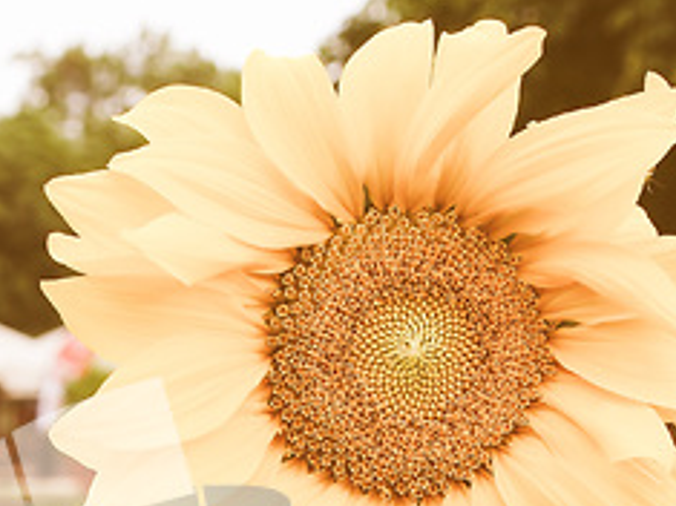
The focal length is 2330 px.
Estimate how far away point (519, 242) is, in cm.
68.1
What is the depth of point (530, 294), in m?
0.682
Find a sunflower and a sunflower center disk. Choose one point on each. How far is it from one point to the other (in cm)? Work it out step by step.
Sunflower: pixel (412, 343), depth ≈ 68.0 cm
Sunflower center disk: pixel (404, 355), depth ≈ 68.1 cm
Offset in the image plane ≈ 0.4 cm
Depth offset = 68.1 - 68.0 = 0.1 cm
Straight-line distance = √(offset in the image plane² + depth offset²) = √(0.4² + 0.1²) = 0.4 cm
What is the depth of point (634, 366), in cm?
65.7
